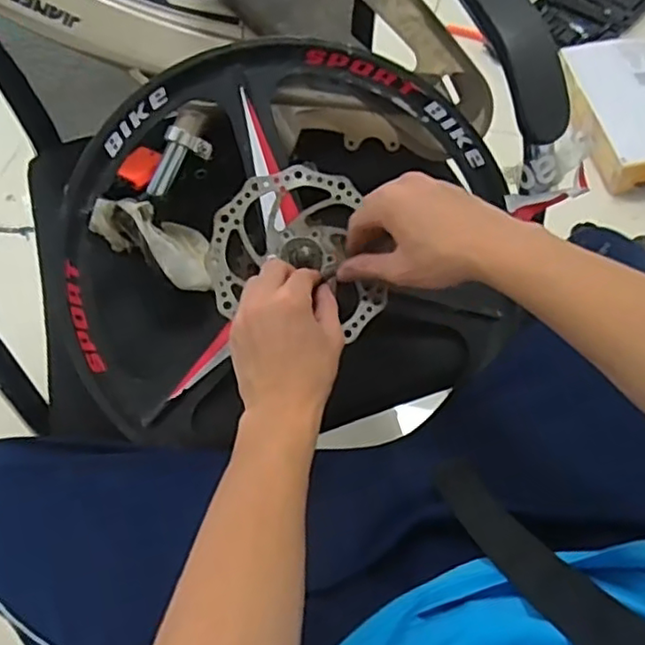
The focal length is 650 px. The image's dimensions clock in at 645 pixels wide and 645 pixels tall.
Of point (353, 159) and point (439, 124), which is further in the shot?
point (353, 159)

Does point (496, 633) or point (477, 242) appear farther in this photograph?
point (477, 242)

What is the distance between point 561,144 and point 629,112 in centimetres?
91.3

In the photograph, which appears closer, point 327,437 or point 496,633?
point 496,633

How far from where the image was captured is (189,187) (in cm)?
73.4

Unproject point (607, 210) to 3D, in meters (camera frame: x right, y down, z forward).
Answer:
(0.542, -0.213, 1.234)

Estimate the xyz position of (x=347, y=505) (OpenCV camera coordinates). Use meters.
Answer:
(0.019, 0.138, 0.489)

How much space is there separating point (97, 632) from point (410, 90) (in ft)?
1.677

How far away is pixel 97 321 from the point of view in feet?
1.862

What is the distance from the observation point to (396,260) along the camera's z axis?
1.547ft

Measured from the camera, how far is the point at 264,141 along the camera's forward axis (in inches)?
23.19

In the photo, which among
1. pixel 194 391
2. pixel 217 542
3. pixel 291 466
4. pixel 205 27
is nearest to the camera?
pixel 217 542

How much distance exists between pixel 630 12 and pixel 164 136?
4.374 ft

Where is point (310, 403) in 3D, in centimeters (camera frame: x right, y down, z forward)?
(-0.8, 5.5, 43.9)

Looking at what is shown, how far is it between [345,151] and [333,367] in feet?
1.225

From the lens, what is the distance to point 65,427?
1.969 ft

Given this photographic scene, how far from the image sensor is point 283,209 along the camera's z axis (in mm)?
582

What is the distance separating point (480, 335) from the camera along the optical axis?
23.41 inches

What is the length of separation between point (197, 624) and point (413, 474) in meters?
0.233

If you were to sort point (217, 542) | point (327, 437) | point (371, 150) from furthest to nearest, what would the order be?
point (327, 437) > point (371, 150) > point (217, 542)

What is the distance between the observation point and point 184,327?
0.630 metres

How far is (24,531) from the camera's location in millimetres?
492

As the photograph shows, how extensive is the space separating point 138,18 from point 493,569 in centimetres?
56.8
